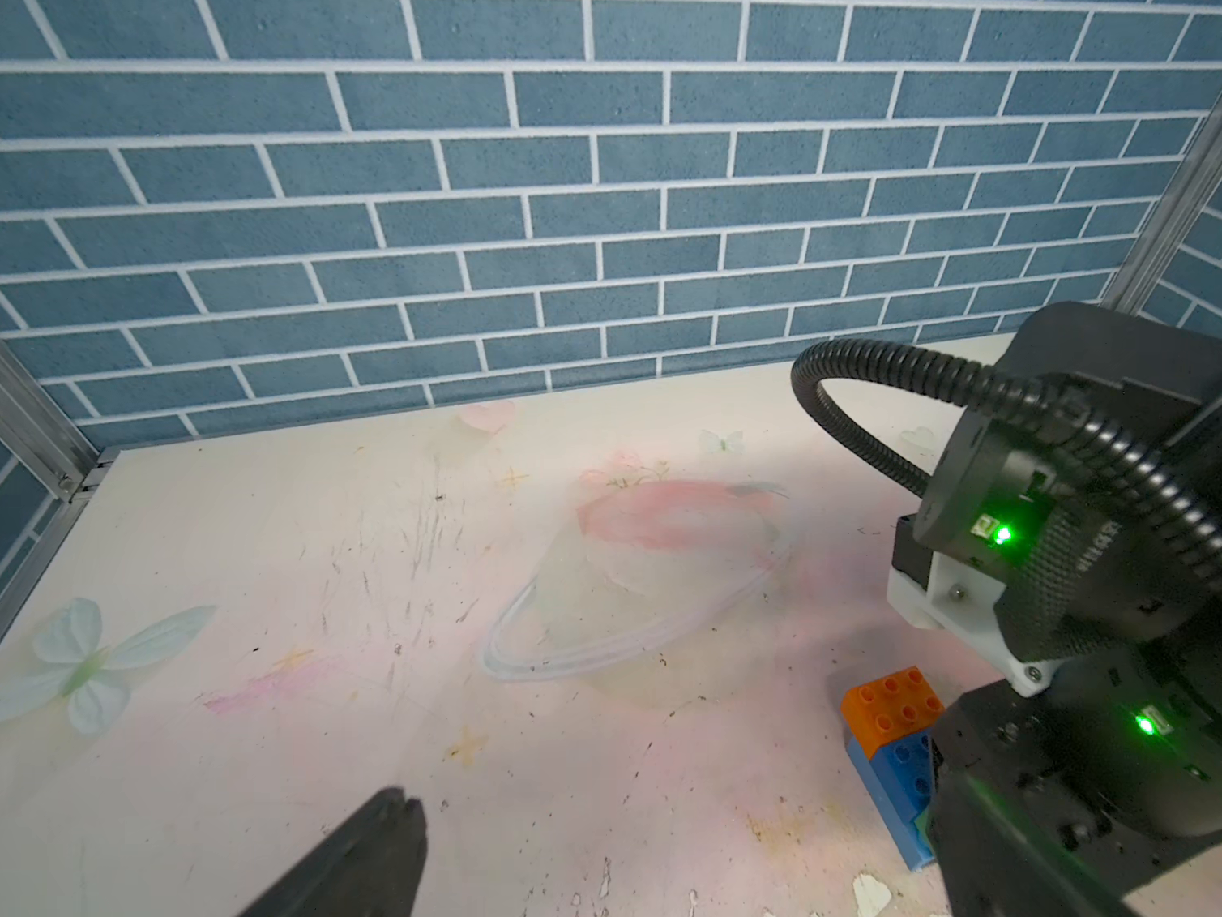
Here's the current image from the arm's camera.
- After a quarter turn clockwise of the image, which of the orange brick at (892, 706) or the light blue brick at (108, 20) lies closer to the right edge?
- The light blue brick.
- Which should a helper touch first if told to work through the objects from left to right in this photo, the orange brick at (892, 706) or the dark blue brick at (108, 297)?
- The dark blue brick.
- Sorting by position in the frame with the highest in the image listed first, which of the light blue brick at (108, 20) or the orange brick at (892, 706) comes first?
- The light blue brick.
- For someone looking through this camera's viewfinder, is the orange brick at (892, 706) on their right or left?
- Right.
